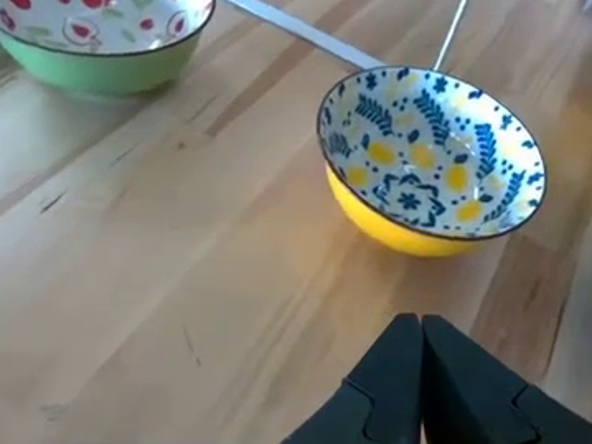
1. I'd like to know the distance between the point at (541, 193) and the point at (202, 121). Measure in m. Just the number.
0.197
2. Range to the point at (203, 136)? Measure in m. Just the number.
0.322
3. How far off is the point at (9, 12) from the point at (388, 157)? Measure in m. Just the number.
0.220
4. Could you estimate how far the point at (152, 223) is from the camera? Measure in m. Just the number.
0.280
